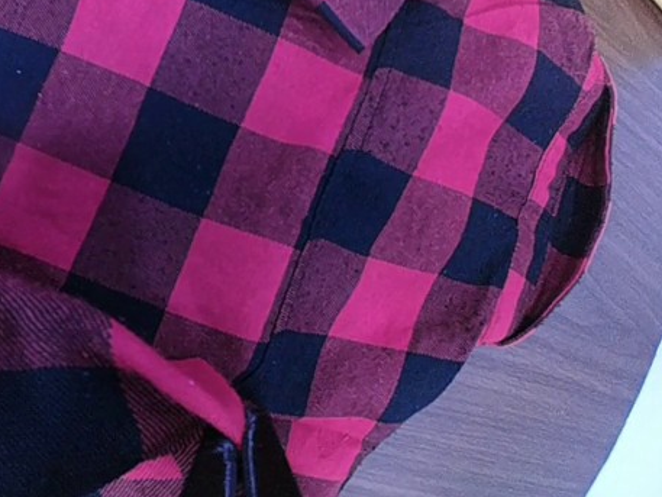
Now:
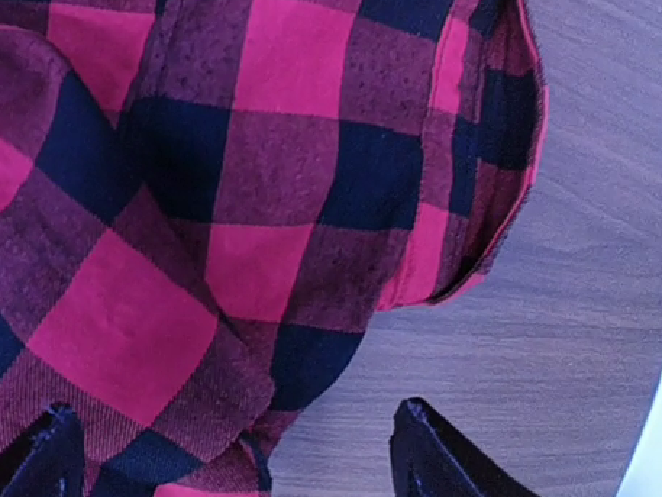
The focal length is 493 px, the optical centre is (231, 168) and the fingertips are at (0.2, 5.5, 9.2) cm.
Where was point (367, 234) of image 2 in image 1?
[471, 287]
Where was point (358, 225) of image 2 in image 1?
[466, 280]
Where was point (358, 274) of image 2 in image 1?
[465, 317]
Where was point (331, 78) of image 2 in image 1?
[475, 164]
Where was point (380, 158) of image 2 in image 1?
[490, 231]
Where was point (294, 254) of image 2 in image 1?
[419, 296]
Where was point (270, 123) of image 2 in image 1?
[431, 191]
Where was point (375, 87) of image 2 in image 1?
[500, 177]
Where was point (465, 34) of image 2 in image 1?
[563, 148]
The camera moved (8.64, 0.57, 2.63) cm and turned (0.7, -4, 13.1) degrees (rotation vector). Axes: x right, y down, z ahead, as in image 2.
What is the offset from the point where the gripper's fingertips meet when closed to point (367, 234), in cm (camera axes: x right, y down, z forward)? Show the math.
Same point in image 1: (471, 287)
Lens distortion: too large to triangulate
Depth by eye ≈ 17.4 cm
Right of the camera ≈ 5.0 cm
Down from the camera ≈ 2.4 cm
Offset = (right, down, depth) - fingertips = (5.0, 2.4, 17.4) - (0.2, 5.5, 9.2) = (4.8, -3.1, 8.2) cm
If I closed now, would that point be between the fingertips? no
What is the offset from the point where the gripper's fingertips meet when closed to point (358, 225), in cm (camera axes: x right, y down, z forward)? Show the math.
Same point in image 1: (466, 280)
Lens distortion: too large to triangulate
Depth by eye ≈ 17.3 cm
Right of the camera = (x - centre x) * depth / focal length = (358 - 231) * 17.3 / 493 = 4.5 cm
Down from the camera = (y - centre y) * depth / focal length = (225 - 168) * 17.3 / 493 = 2.0 cm
Offset = (right, down, depth) - fingertips = (4.5, 2.0, 17.3) - (0.2, 5.5, 9.2) = (4.3, -3.5, 8.1) cm
If I closed now, would that point be between the fingertips? no
